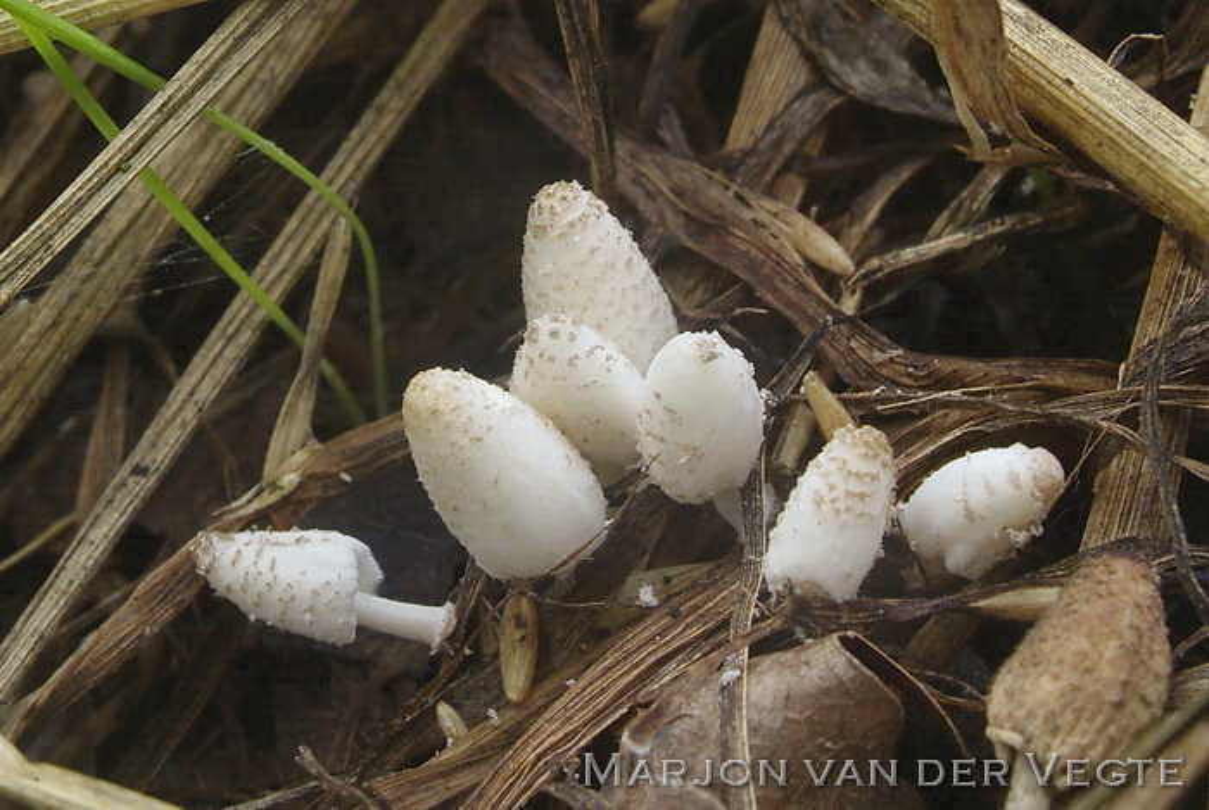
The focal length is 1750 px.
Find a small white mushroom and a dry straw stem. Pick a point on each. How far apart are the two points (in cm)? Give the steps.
Small white mushroom: at (311, 584), depth ≈ 11.4 cm
Dry straw stem: at (757, 246), depth ≈ 12.7 cm
Offset across the image ≈ 3.8 cm
Depth offset = 12.7 − 11.4 = 1.3 cm
Straight-line distance = √(offset across the image² + depth offset²) = √(3.8² + 1.3²) = 4.0 cm
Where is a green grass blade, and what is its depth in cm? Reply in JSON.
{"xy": [183, 211], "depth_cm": 12.6}
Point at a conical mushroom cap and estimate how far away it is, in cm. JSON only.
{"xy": [593, 273], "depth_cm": 11.5}
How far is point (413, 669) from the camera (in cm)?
12.8
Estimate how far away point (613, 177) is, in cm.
13.1
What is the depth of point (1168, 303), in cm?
11.2
